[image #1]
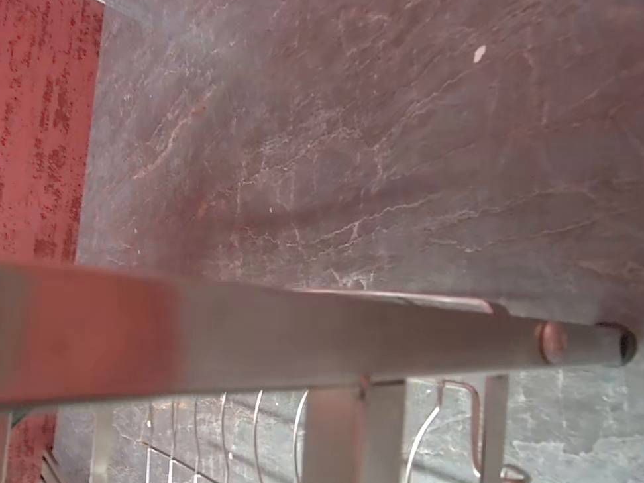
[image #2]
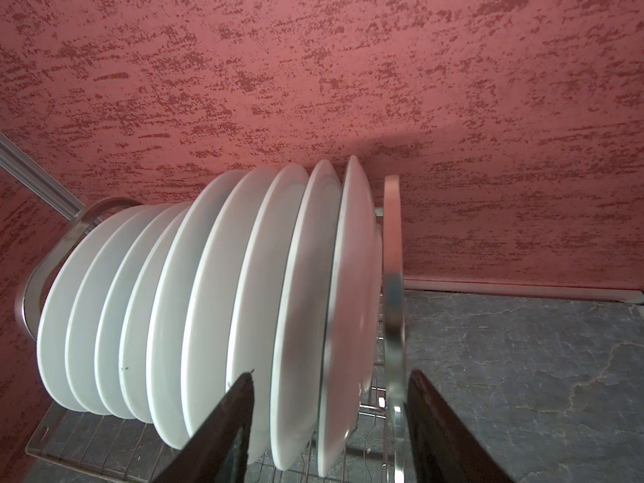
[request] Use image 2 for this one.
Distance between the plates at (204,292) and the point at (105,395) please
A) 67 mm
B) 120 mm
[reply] B
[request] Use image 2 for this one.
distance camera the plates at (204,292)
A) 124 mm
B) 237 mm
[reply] A
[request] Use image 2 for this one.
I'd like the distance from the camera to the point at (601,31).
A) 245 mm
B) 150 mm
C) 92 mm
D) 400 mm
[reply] A
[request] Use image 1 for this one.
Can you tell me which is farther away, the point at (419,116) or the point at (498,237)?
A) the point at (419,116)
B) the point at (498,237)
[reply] A
